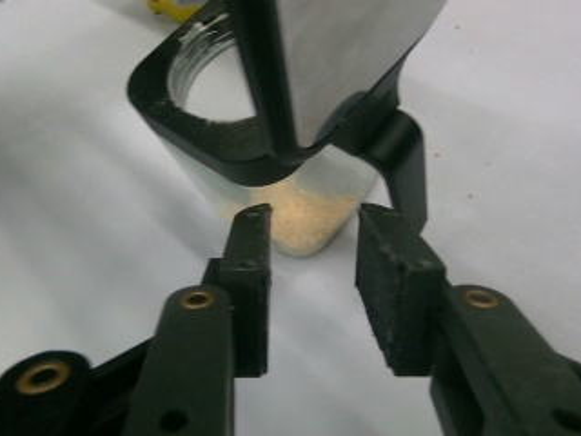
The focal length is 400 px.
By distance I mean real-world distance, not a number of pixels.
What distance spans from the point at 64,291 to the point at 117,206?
54 mm

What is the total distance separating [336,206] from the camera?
0.176 m

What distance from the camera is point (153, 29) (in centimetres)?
30.1

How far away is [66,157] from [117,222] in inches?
2.90

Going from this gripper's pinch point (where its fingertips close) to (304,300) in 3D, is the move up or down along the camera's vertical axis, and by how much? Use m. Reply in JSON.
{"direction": "down", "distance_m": 0.030}

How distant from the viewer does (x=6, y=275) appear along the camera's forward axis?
22.1 centimetres

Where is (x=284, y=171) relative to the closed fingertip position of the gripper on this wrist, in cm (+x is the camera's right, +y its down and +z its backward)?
(-0.9, -2.0, -0.5)

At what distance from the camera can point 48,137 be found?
269mm

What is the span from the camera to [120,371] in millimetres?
63

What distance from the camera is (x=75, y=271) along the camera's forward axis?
0.212 meters

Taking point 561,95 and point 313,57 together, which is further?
point 561,95

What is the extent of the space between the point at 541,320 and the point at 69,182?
259mm

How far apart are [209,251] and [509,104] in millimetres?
166

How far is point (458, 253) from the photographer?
168 mm

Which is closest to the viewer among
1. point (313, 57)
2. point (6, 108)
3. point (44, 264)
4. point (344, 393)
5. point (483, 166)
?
point (313, 57)

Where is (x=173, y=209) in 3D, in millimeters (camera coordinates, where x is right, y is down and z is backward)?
(-64, -5, -215)

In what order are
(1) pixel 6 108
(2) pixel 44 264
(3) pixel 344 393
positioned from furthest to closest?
1. (1) pixel 6 108
2. (2) pixel 44 264
3. (3) pixel 344 393

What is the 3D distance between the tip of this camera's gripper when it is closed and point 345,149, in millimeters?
29

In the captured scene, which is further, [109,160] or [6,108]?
[6,108]

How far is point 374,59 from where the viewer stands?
0.286ft

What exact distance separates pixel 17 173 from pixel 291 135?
257mm

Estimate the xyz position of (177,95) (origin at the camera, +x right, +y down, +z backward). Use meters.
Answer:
(-0.040, -0.044, -0.140)

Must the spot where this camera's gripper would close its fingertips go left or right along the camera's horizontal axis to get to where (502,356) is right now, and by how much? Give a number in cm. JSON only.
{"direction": "right", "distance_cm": 2.3}

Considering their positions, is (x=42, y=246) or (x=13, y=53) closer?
(x=42, y=246)

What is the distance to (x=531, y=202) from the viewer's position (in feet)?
0.561

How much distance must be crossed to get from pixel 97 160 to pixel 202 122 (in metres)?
0.158

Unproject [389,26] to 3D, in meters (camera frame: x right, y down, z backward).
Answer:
(0.021, -0.040, -0.083)
